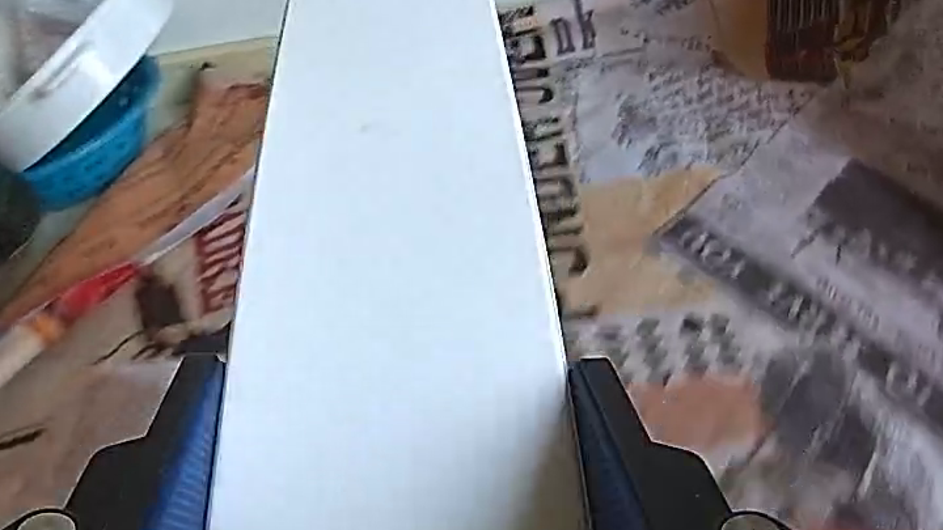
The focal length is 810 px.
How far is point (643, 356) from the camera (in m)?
0.347
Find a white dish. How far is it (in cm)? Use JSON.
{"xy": [79, 75], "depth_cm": 47.5}
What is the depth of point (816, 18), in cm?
52.2
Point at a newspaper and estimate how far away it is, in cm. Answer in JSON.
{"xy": [871, 232], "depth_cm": 36.7}
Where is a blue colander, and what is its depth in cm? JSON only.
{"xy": [98, 153], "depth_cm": 52.9}
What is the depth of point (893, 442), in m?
0.272
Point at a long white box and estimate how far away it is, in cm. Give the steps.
Position in the image: (393, 284)
Edge pixels: (239, 287), (553, 287)
Size in pixels = 553 - 239 = 314 px
Actual size ≈ 5.0 cm
Depth = focal length * actual size / size in pixels = 810 * 5.0 / 314 = 12.9 cm
